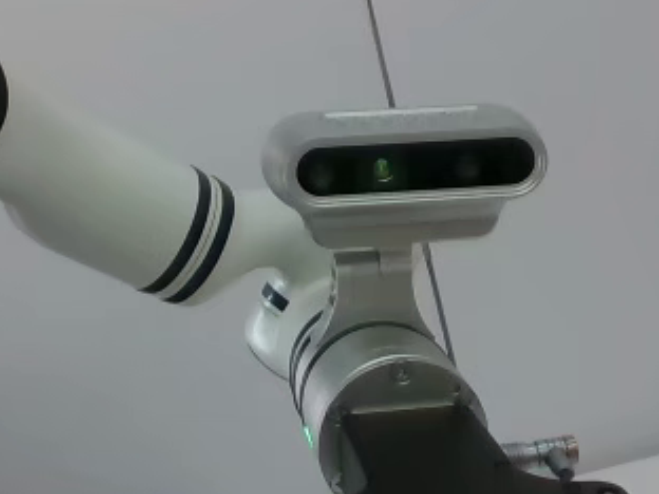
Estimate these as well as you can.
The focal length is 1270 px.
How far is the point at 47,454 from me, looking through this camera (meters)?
about 0.88 meters

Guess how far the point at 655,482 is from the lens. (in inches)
about 32 inches

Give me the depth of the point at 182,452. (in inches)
about 35 inches

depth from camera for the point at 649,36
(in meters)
about 0.89 meters

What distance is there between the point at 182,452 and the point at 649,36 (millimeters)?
about 432 millimeters

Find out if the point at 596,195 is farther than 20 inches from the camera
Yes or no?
yes

